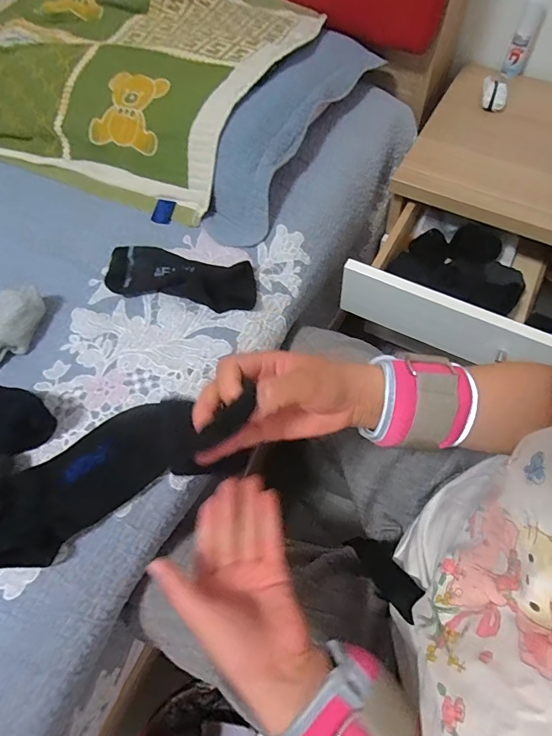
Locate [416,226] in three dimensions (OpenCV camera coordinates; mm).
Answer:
(254, -255, 725)

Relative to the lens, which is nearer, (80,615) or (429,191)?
(80,615)

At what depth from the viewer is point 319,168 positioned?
2.011ft

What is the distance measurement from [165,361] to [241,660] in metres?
0.296

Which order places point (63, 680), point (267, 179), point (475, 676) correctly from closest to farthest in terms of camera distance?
point (475, 676)
point (63, 680)
point (267, 179)

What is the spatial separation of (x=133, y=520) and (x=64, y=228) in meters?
0.404

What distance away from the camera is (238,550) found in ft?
1.223

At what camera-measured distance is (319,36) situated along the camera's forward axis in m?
0.601

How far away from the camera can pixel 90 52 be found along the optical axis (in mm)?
608

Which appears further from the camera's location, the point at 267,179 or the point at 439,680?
the point at 267,179

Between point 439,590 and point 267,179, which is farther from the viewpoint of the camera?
point 267,179

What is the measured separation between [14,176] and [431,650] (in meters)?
0.764

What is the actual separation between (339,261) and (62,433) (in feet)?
1.433

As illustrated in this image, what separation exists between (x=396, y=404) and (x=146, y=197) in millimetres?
461

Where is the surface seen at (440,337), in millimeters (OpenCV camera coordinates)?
(246, -45, 600)

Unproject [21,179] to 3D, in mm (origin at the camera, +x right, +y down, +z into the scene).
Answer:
(-367, -277, 638)

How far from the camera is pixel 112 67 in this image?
58.5 cm

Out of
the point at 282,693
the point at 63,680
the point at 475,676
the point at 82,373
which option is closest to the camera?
the point at 475,676

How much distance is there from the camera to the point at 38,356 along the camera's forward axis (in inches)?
19.81

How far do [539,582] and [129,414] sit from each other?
0.383m

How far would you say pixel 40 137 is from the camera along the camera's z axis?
2.119ft

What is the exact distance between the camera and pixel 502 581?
0.838 ft

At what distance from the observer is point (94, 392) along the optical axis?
47.1 centimetres
